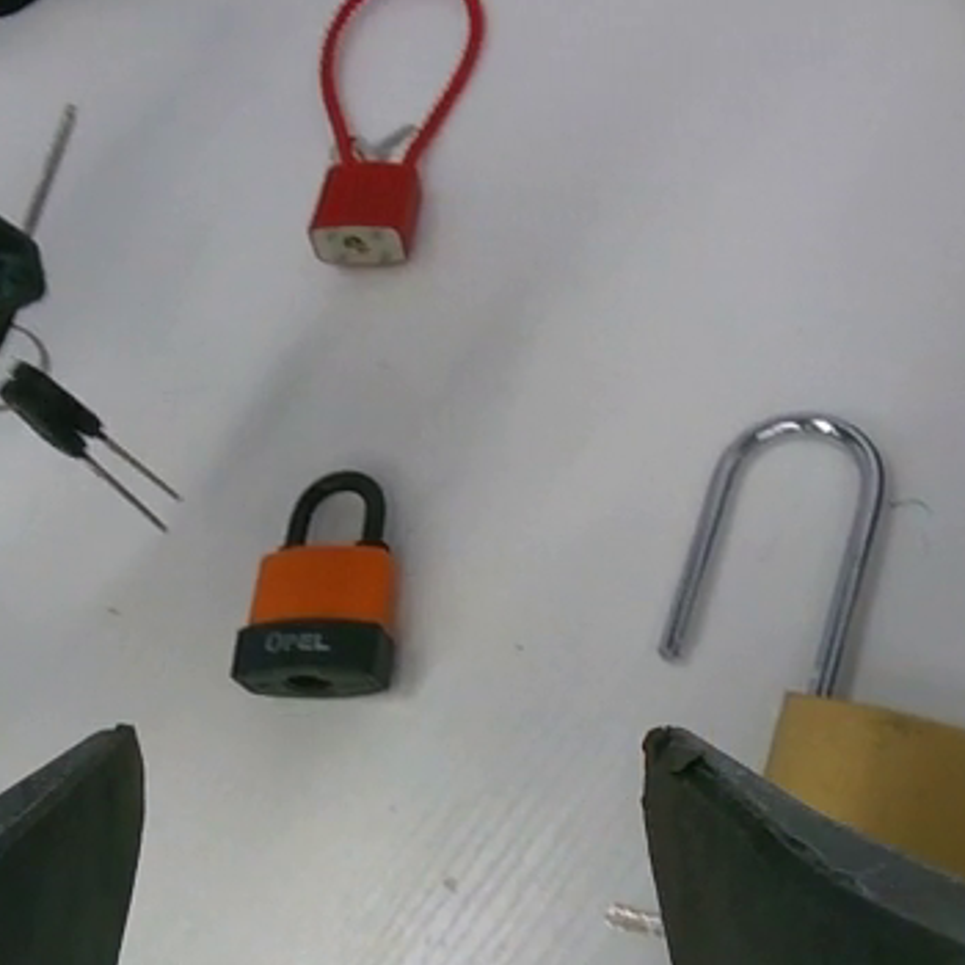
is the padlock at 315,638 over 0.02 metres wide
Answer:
yep
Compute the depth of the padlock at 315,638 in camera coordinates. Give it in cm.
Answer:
30.3
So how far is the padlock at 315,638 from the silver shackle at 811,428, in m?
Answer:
0.151
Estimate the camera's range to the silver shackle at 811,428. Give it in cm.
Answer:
30.0
